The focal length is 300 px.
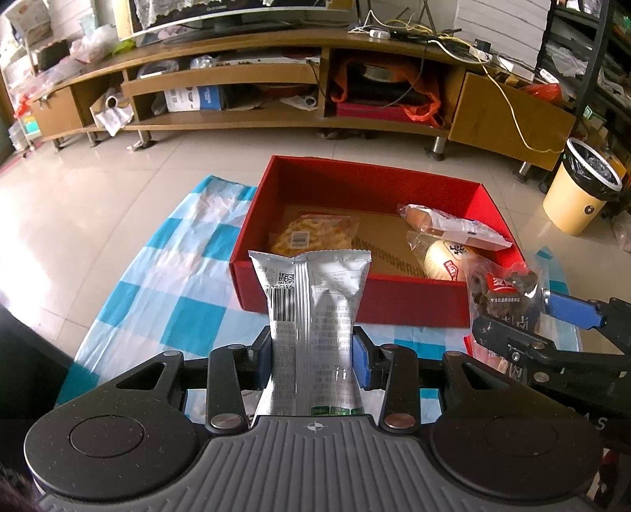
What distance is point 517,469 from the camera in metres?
0.037

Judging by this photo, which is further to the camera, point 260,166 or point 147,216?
point 260,166

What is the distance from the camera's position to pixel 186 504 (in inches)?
1.34

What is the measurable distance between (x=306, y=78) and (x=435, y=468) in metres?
0.848

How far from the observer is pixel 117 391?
0.062 metres

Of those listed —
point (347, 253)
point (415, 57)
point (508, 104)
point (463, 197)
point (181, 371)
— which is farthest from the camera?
point (415, 57)

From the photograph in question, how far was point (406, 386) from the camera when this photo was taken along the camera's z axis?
75 mm

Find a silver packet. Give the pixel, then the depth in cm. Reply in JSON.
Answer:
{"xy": [314, 311], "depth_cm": 14.0}

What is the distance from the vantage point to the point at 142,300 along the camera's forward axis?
0.919ft

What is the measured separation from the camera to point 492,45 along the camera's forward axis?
0.734 meters

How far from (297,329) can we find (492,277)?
0.125 metres

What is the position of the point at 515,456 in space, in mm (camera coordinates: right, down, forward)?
(41, 39, 41)

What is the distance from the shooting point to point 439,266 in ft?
0.930

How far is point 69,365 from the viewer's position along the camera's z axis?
227 millimetres

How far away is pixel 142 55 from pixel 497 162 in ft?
4.600

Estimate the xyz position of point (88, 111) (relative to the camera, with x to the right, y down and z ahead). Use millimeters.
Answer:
(-1024, -703, 903)

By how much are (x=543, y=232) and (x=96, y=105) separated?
1.764 metres

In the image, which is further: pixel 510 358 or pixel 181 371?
pixel 510 358
